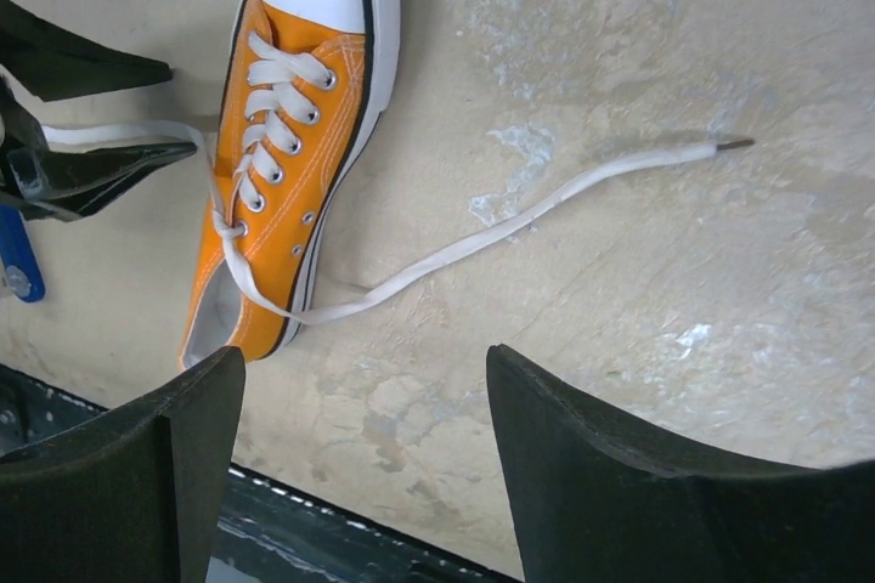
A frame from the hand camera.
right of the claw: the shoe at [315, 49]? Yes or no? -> No
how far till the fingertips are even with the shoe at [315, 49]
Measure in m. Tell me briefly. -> Still 0.152 m.
